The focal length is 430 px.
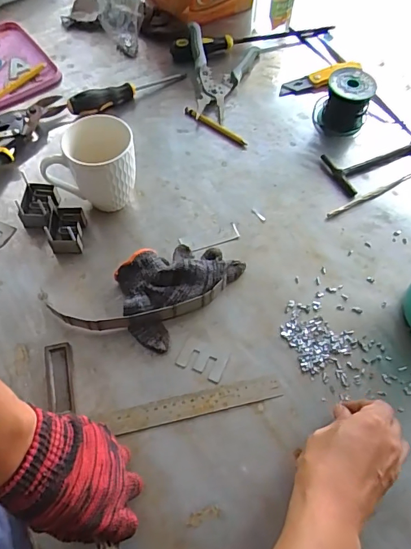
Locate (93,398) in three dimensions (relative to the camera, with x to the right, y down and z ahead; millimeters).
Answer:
(-122, 135, 465)

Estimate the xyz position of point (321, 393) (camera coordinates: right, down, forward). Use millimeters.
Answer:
(129, 132, 478)

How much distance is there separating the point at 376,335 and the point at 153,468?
295mm

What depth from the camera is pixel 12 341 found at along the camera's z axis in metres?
0.498

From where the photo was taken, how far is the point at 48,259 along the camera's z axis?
55.6 centimetres

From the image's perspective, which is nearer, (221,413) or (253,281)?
(221,413)

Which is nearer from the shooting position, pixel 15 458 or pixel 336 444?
pixel 15 458

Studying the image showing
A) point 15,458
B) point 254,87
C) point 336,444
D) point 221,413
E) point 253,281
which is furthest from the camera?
point 254,87

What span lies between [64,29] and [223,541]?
33.74 inches

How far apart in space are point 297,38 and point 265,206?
0.399 metres

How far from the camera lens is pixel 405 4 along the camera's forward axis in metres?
1.211

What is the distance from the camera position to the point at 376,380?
0.486 metres

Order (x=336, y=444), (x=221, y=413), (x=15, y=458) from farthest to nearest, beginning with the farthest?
(x=221, y=413), (x=336, y=444), (x=15, y=458)

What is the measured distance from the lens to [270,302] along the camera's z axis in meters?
0.532

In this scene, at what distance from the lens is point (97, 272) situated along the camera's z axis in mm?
549

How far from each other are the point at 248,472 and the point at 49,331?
0.274m

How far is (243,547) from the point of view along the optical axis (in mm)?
395

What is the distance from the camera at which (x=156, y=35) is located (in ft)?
2.606

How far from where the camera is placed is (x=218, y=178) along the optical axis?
0.636 meters

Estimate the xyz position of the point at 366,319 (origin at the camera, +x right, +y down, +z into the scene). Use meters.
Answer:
(0.194, 0.054, 0.524)

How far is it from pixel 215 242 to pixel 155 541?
350mm

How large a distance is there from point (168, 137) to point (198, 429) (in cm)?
43.6

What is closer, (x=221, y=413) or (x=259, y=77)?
(x=221, y=413)
